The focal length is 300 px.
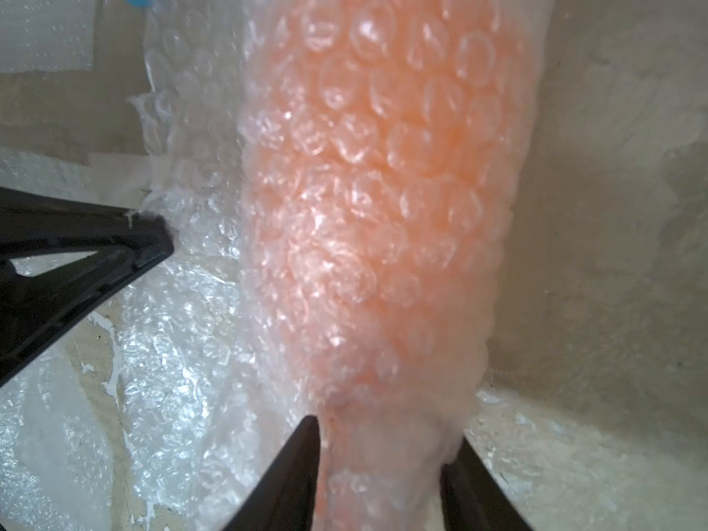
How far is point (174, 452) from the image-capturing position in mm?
212

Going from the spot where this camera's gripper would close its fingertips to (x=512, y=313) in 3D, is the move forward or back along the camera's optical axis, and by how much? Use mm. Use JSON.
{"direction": "forward", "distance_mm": 30}

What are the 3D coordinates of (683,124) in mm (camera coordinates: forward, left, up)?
(101, -122, 49)

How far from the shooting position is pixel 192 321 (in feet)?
0.67

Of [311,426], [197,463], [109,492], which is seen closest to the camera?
[311,426]

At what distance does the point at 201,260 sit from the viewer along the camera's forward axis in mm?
198

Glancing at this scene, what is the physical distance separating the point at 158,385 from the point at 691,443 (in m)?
0.28

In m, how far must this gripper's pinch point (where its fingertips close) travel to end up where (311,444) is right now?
0.02

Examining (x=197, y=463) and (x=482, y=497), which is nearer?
(x=482, y=497)

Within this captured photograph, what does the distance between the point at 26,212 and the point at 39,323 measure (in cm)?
4.0

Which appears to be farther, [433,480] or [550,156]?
[550,156]

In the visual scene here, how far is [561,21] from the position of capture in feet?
0.38

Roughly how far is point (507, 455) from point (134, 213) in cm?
18.1

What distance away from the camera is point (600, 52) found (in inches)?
4.37

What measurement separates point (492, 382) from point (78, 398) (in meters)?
0.31

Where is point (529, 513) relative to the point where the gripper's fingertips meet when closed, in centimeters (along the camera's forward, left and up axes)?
(2.8, -6.8, -4.9)

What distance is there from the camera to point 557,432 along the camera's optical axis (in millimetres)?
119

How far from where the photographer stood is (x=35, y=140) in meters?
0.28

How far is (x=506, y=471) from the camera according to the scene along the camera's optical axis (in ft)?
0.42

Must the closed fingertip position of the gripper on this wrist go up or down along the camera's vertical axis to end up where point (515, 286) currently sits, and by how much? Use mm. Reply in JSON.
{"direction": "up", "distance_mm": 42}

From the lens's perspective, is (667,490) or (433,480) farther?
(667,490)

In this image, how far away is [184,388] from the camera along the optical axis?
207 millimetres

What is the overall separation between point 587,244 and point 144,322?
27.0 cm

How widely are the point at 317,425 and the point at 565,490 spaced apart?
11.0 centimetres

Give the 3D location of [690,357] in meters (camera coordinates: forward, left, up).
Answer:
(0.101, -0.124, -0.032)

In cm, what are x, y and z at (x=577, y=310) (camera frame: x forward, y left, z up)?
(11.5, -9.2, -1.7)

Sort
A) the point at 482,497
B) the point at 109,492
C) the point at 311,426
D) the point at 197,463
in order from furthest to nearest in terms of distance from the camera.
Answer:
the point at 109,492
the point at 197,463
the point at 311,426
the point at 482,497
